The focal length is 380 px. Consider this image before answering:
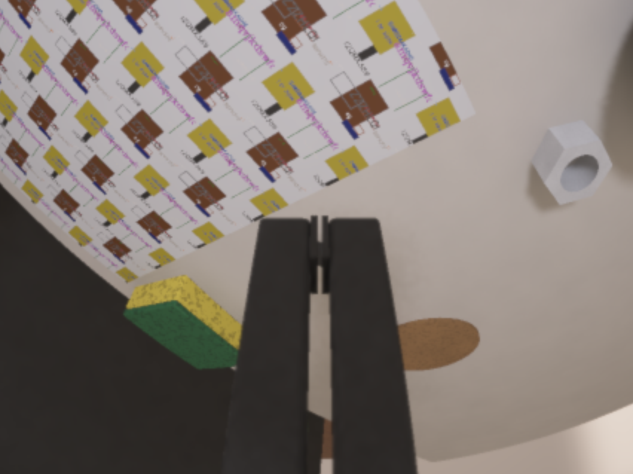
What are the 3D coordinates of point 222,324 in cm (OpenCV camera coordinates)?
(-7.7, 7.4, 30.0)

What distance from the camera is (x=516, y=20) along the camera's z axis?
0.425 ft

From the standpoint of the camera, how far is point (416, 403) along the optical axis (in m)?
0.460

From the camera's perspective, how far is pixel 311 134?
183mm

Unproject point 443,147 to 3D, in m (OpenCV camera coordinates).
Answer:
(0.066, -0.045, 0.182)

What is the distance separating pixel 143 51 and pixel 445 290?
0.252 metres

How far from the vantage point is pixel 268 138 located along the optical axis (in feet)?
0.611

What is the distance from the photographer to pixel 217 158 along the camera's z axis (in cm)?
19.7

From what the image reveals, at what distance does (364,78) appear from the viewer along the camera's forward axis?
158mm

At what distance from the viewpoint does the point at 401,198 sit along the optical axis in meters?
0.209

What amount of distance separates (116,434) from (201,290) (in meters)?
0.486

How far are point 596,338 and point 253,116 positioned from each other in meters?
0.425

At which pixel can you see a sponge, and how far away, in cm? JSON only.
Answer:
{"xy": [186, 321], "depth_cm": 27.2}

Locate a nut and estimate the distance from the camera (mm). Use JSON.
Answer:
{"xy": [578, 173], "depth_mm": 176}

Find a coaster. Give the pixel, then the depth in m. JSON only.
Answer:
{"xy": [436, 342], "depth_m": 0.323}

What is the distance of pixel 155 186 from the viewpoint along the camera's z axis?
0.216 metres
